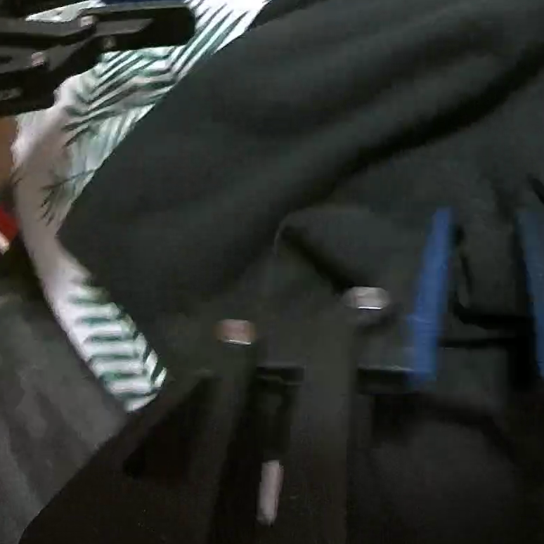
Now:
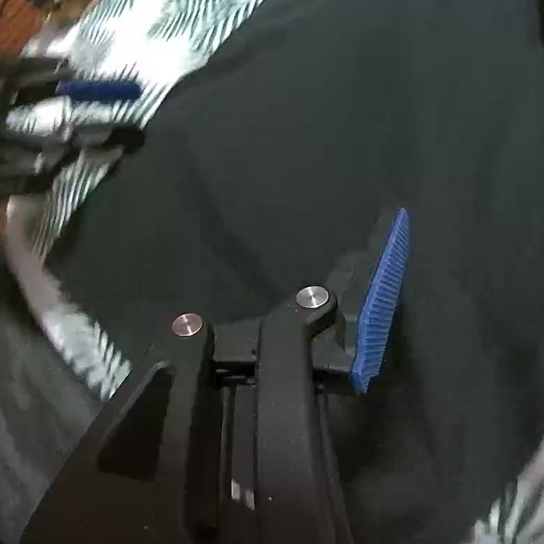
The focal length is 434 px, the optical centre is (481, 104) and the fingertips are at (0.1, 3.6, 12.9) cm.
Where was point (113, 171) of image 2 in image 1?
[159, 108]
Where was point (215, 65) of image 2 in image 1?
out of view
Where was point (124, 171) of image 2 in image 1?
[175, 108]
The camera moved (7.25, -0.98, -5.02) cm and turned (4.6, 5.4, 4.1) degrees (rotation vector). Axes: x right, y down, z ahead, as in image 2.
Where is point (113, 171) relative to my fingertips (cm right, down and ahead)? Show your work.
Same point in image 1: (159, 108)
Lens distortion: too large to triangulate
Depth ≈ 19.0 cm
Right of the camera ≈ -22.3 cm
Down from the camera ≈ 4.0 cm
From the fingertips = (right, down, depth) − fingertips = (-22.3, 4.0, 19.0) − (0.1, 3.6, 12.9) = (-22.4, 0.4, 6.1) cm
Would the fingertips close on that exact spot? no
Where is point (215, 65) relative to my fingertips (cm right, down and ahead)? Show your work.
Same point in image 1: out of view, so can't triangulate
Depth ≈ 24.9 cm
Right of the camera ≈ -17.7 cm
Down from the camera ≈ -2.6 cm
From the fingertips = (right, down, depth) − fingertips = (-17.7, -2.6, 24.9) − (0.1, 3.6, 12.9) = (-17.8, -6.2, 12.0) cm
Would the fingertips close on that exact spot? no
